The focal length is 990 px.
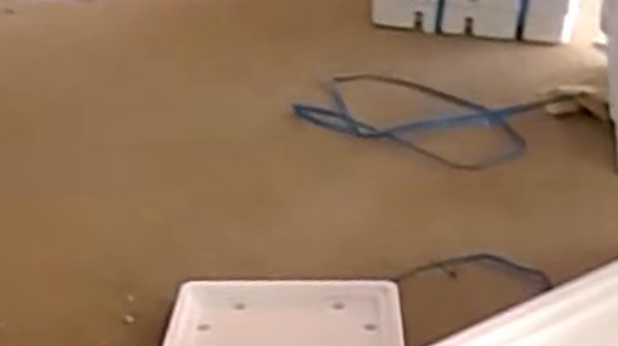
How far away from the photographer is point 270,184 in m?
1.459

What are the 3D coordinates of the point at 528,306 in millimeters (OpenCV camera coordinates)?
(155, 95, 701)

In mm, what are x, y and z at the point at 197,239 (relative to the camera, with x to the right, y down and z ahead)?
(-159, 95, 1411)

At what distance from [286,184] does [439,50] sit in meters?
0.447

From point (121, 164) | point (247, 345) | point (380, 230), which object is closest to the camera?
point (247, 345)

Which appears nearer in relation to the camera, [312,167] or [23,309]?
[23,309]

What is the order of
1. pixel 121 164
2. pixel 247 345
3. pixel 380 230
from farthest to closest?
1. pixel 121 164
2. pixel 380 230
3. pixel 247 345

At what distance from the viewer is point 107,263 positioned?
127.3 centimetres

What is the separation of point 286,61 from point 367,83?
7.25 inches

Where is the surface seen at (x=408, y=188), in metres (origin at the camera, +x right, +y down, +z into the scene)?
(0.142, 0.023, 1.420)

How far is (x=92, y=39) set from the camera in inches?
68.84

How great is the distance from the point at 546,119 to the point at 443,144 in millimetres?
166

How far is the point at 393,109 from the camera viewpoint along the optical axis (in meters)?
1.562

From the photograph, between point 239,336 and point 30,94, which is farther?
point 30,94

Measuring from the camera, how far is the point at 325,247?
4.582 ft

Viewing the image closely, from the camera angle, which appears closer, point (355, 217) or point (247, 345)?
point (247, 345)

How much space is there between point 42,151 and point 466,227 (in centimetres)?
68.9

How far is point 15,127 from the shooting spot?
1.615 meters

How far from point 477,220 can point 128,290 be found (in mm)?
492

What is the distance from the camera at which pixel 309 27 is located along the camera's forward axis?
174.4cm

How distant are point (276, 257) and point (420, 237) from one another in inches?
8.02

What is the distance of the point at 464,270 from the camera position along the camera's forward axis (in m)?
1.259

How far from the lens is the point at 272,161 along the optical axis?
1.487m
